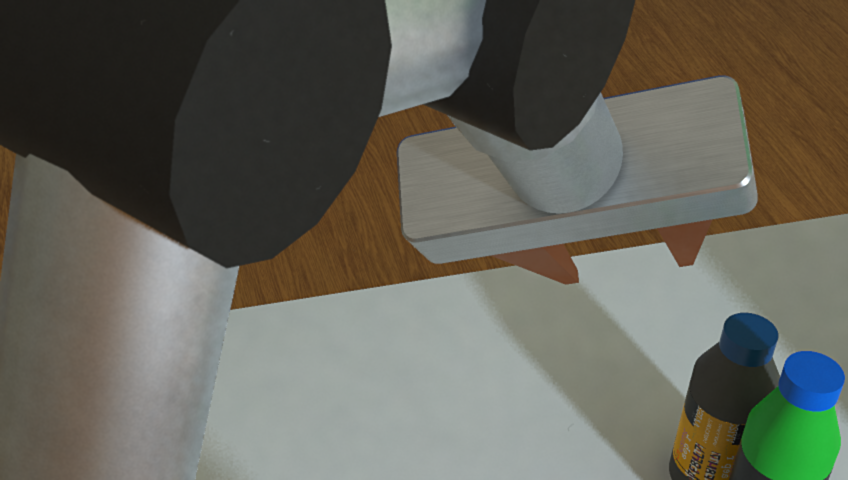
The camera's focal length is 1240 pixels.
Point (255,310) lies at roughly 2.8 feet from the camera.
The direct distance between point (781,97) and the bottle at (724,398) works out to 7.5 feet.
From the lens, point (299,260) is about 7.6 feet away.
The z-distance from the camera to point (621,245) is 7.8 feet.
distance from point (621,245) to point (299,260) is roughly 2.0 feet
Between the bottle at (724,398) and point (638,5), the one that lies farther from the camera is point (638,5).
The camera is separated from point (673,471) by 2.5 feet.
